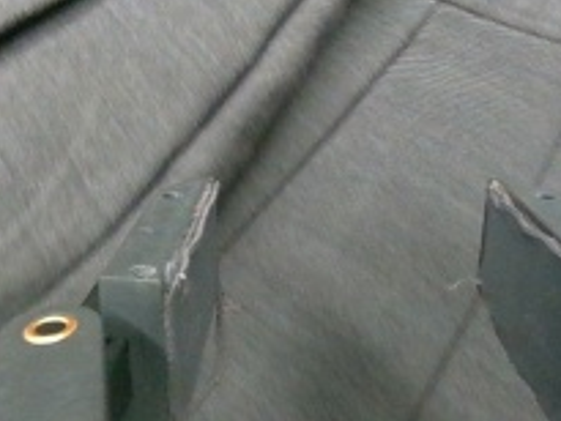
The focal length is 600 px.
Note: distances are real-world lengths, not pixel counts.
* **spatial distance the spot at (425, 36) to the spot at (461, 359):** 9.9 cm
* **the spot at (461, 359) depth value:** 13.8 cm
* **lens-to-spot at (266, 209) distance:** 16.0 cm
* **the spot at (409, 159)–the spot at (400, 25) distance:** 5.0 cm
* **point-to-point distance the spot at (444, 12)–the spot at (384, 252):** 8.6 cm
